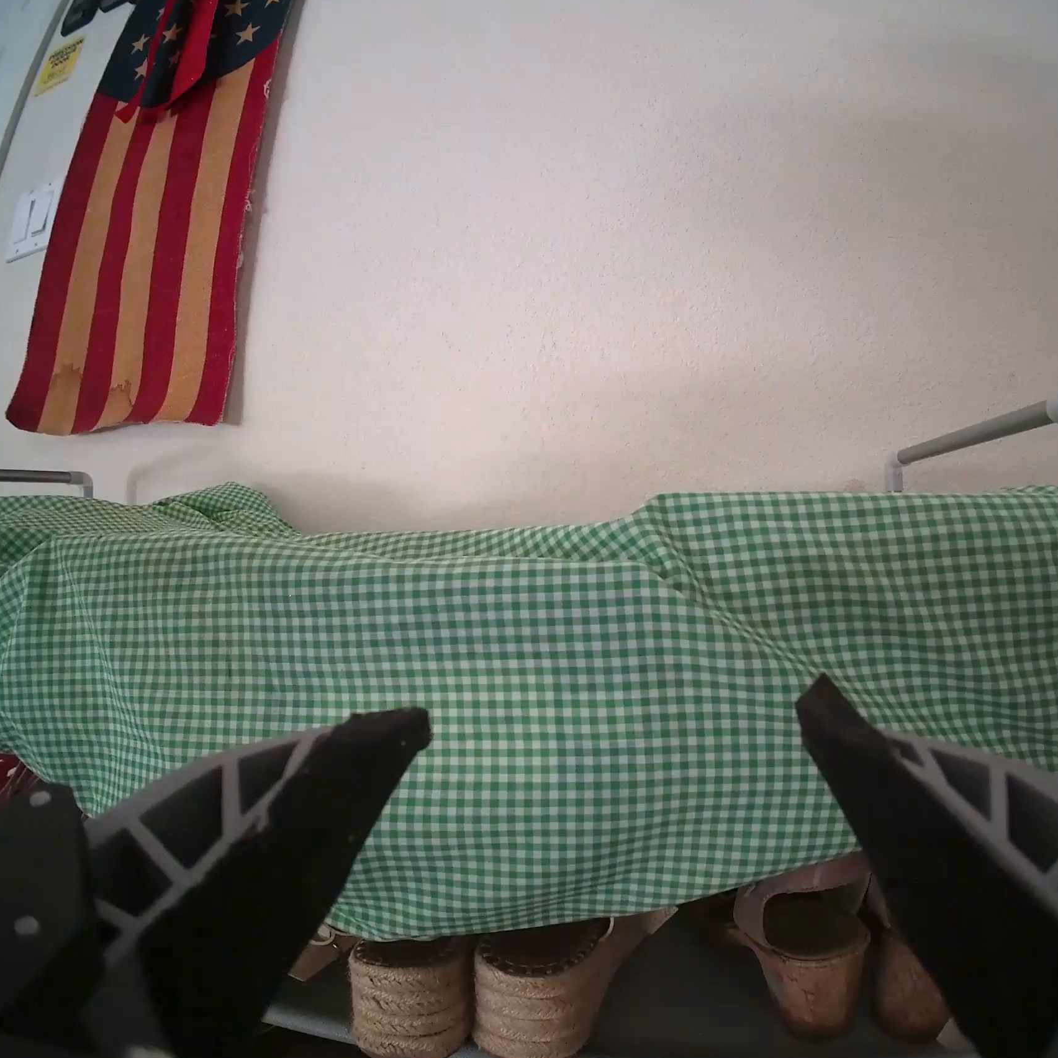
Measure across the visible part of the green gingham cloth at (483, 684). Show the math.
Physical size ≈ 17.3 cm
Edges: (483, 931), (484, 530)
Size in the image = √((484 - 483)² + (931 - 530)²) = 401 px
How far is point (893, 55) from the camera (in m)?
0.545
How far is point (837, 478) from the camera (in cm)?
55.9
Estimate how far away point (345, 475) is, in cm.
61.1
